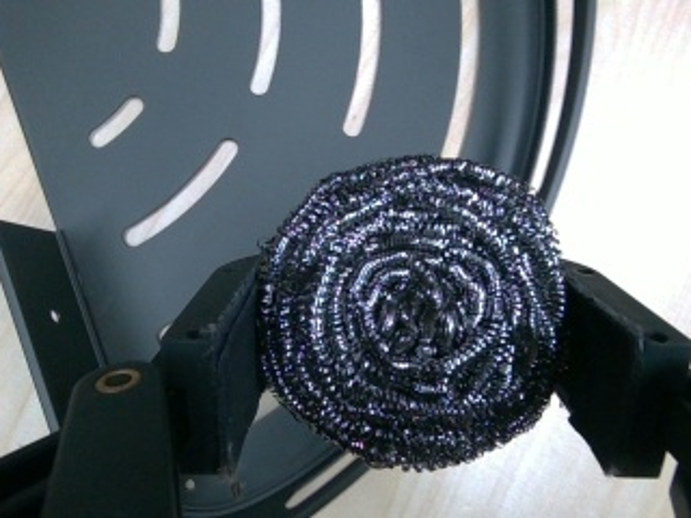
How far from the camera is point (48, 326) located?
15.5cm

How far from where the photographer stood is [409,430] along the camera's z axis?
0.078m

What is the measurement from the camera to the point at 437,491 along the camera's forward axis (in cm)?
17.7

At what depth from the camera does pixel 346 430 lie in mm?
79

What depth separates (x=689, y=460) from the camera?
64 mm

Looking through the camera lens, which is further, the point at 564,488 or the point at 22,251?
the point at 564,488

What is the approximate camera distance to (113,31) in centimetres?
18.7

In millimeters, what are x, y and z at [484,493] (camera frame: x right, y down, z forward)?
(54, 90, 177)

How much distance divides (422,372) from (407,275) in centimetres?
1.6

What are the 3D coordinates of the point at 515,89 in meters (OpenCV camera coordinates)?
(0.069, -0.068, 0.187)

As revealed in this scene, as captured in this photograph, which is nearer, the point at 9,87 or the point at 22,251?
the point at 22,251

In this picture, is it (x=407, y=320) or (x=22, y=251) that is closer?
(x=407, y=320)

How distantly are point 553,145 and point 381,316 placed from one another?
5.72 inches

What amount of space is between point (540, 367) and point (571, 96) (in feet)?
0.491

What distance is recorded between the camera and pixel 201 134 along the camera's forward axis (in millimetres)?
186

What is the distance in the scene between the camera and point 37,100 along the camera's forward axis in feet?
0.609

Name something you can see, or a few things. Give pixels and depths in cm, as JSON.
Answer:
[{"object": "slotted shelf", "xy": [335, 74], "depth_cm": 18.7}]
